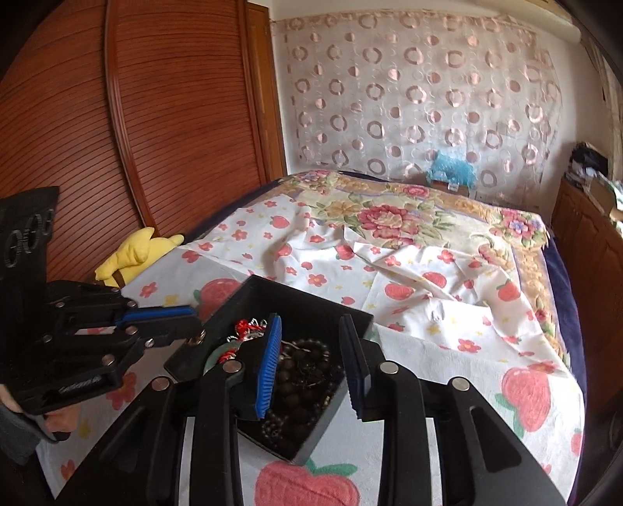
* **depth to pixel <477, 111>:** 113 centimeters
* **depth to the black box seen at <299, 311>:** 22 centimeters
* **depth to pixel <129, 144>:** 58 centimeters
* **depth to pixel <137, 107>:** 54 centimeters
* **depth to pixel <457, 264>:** 68 centimeters
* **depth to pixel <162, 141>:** 70 centimeters
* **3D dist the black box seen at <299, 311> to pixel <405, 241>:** 70 centimeters
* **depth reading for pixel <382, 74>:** 131 centimeters
